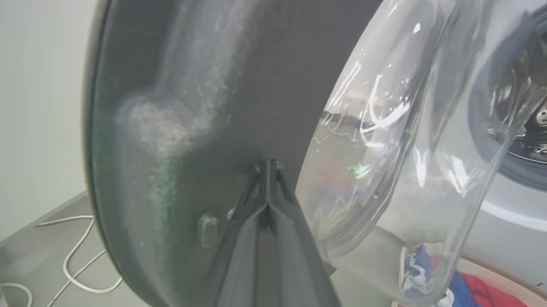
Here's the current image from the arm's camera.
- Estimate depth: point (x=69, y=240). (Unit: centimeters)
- 73.0 cm
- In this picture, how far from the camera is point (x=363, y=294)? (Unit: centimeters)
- 55.2 cm
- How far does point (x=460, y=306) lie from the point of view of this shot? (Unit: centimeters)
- 43.6 cm
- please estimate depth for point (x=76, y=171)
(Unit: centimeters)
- 80.0 cm
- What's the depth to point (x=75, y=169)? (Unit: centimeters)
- 79.7 cm
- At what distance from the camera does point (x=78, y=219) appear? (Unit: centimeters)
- 79.4 cm
